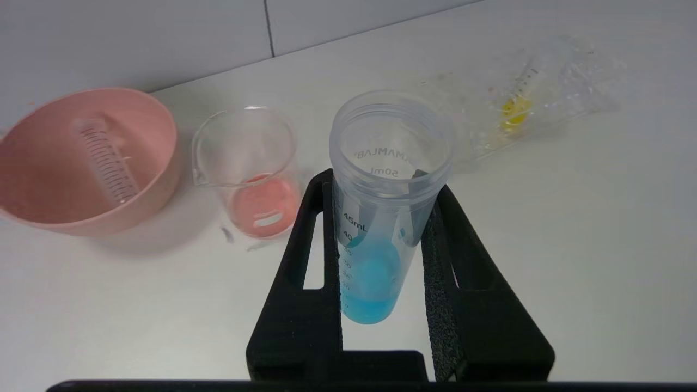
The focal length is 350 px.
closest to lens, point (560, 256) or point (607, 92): Point (560, 256)
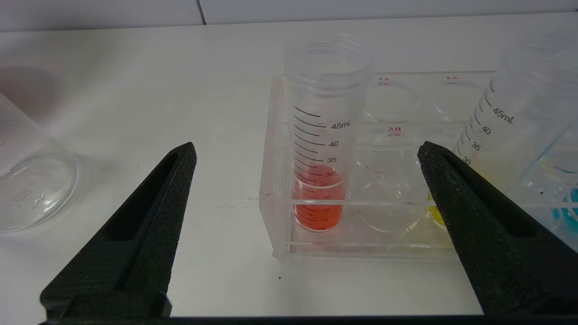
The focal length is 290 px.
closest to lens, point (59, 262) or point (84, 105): Point (59, 262)
